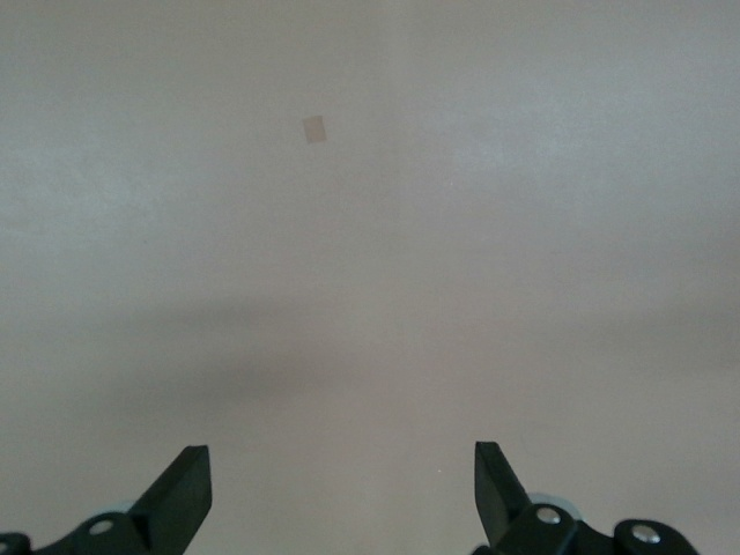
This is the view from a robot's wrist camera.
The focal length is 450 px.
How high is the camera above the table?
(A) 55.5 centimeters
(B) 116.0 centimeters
A
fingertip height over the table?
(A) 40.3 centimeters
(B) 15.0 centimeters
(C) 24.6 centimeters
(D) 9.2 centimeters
A
